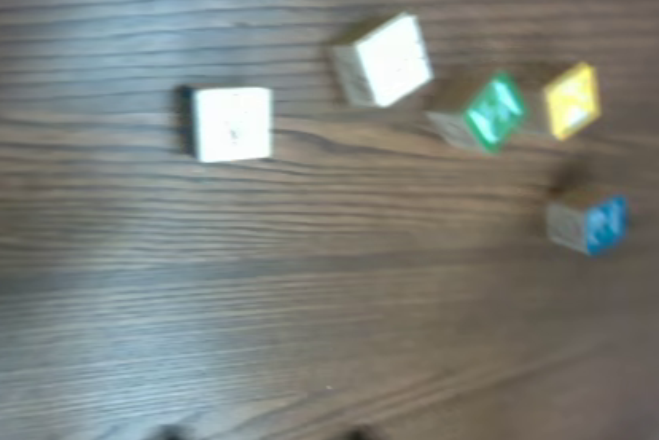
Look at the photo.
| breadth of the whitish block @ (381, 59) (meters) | 0.040 |
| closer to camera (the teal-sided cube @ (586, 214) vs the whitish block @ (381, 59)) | whitish block |
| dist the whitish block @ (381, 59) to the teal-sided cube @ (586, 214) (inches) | 7.0 |
